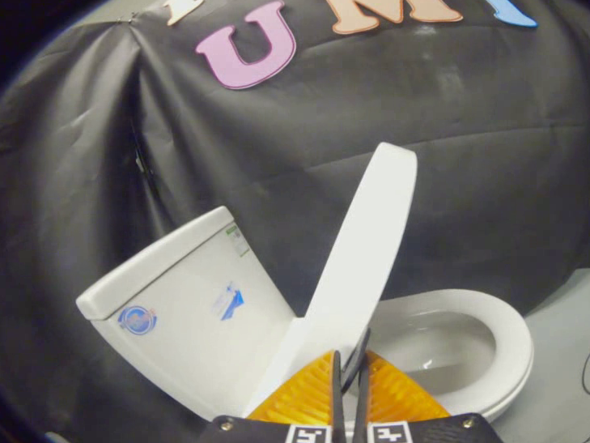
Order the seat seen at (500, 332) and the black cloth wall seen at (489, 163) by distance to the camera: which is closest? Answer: The seat
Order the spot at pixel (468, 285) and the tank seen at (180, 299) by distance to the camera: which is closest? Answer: The tank seen at (180, 299)
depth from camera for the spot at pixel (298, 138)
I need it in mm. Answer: 689 millimetres
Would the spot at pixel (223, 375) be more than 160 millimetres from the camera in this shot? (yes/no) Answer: Yes
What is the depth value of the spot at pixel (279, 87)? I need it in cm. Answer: 66.3 centimetres
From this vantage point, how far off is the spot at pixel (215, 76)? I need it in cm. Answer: 71.5 centimetres
